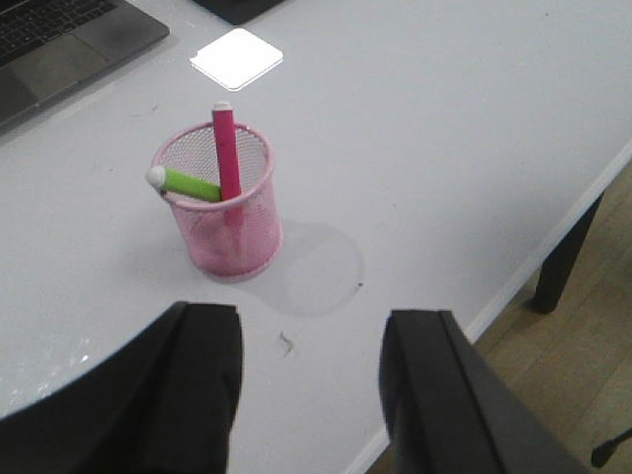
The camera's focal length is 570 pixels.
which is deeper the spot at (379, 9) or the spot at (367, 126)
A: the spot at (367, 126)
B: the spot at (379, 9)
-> B: the spot at (379, 9)
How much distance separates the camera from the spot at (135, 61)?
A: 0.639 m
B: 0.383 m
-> A: 0.639 m
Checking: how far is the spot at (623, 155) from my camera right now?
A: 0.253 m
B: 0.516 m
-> B: 0.516 m
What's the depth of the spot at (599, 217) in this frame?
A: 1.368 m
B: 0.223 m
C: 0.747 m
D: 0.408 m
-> A: 1.368 m
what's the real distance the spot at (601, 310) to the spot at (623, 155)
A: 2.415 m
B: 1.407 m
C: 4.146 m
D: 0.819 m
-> D: 0.819 m
